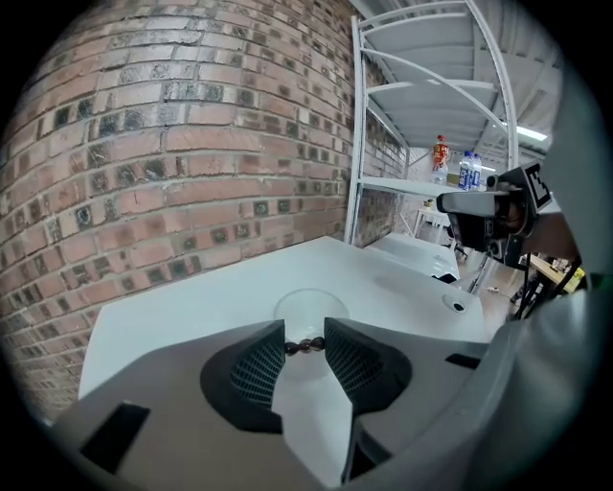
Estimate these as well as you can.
Taking depth into account, point (x=249, y=245) and point (x=371, y=134) are 87.0 centimetres apart.
Point (x=249, y=245) has a depth from the camera of 42.0 centimetres.
The Euclidean distance from point (x=189, y=176) to point (x=361, y=294) measures 47.7 centimetres.
The nearer to the camera, of point (x=401, y=255) and point (x=325, y=207), is point (x=325, y=207).
Judging by eye, point (x=189, y=176) is 25.6 centimetres from the camera.
